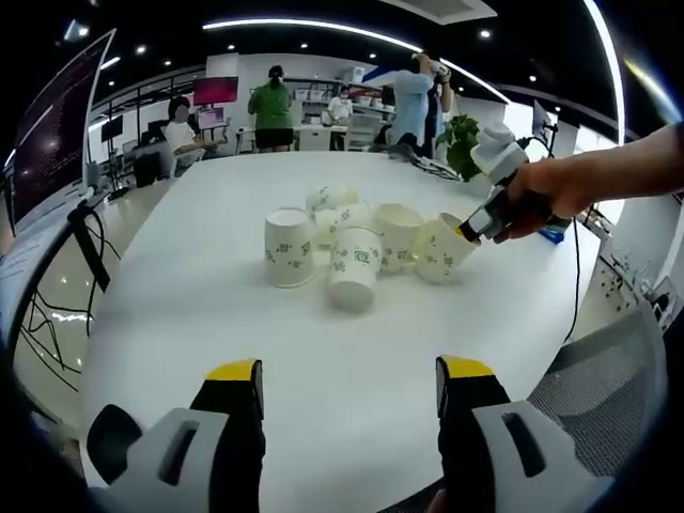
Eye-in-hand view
Is point 309,276 farther from the camera than the white table seen at 320,363? Yes or no?
=> yes
What's the depth to point 175,126, in inches? No need to be exact.
=> 50 in
Say the depth of point 282,371. (Unit: inches) No need to be exact.
=> 7 in
I want to know how far point 432,327 is from the camera. (Unit: inches) No need to be exact.
=> 10 in
Need depth of point 404,133 from the camera. (Unit: inches) No need to be exact.
=> 52 in
Camera-to-point 522,184 range, in inches? No need to be exact.
=> 8 in
I want to know how far point 436,327 is from the camera. (Unit: inches) No need to be exact.
=> 10 in
